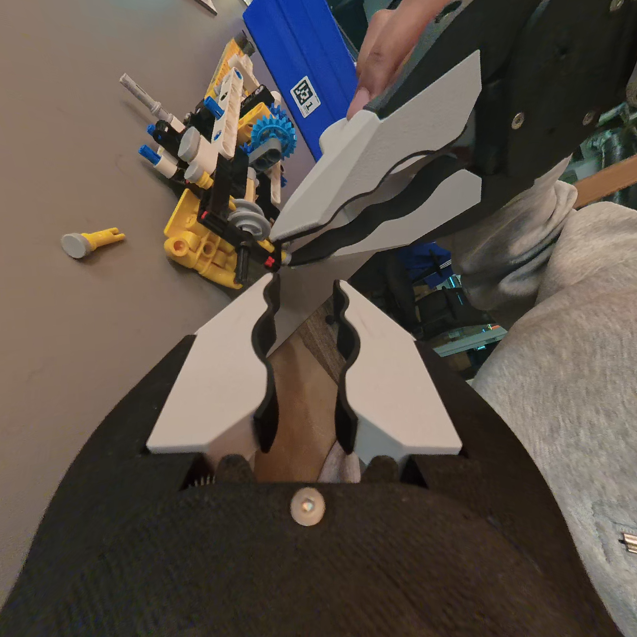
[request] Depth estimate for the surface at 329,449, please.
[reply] 22.8 cm
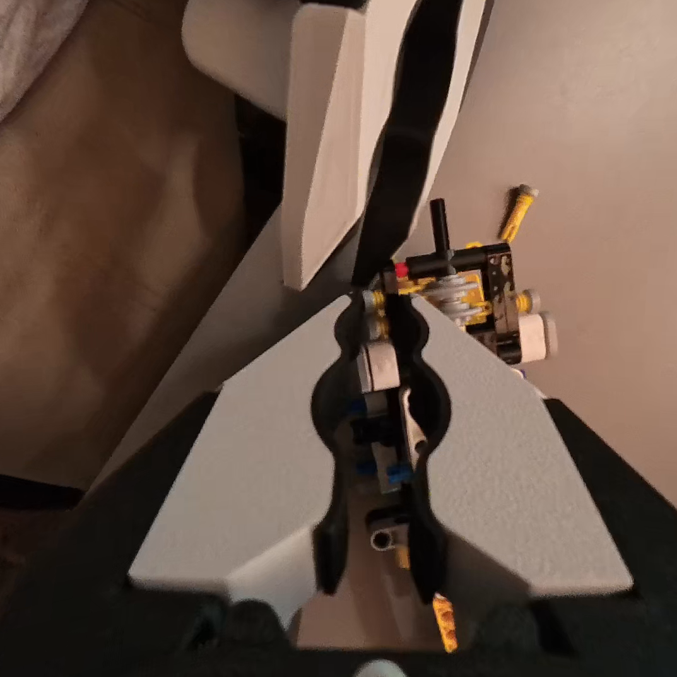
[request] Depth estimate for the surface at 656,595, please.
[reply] 5.9 cm
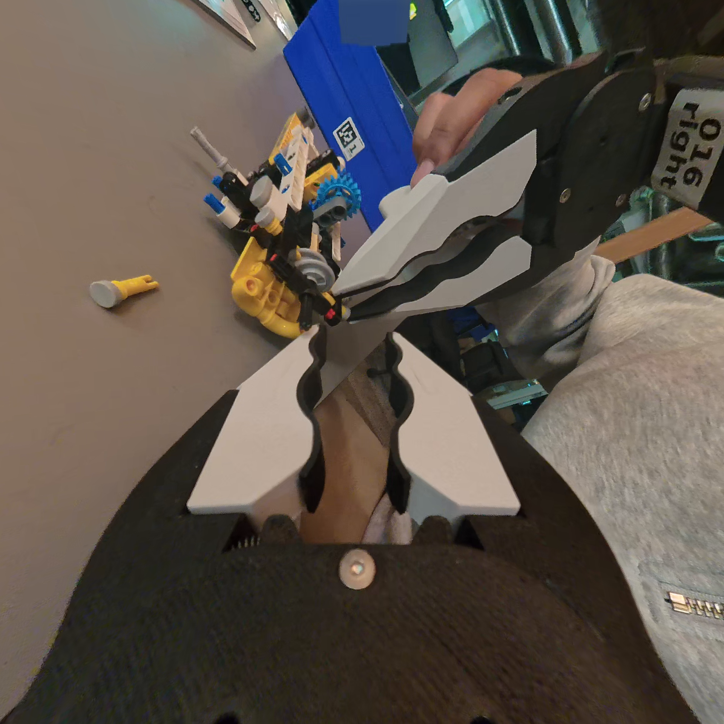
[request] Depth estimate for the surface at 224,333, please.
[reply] 13.3 cm
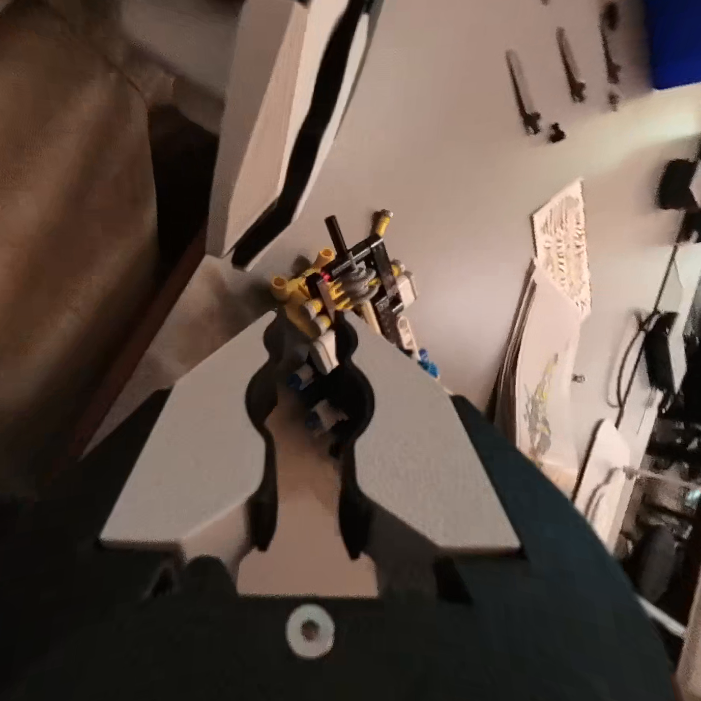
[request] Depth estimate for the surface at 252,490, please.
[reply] 7.0 cm
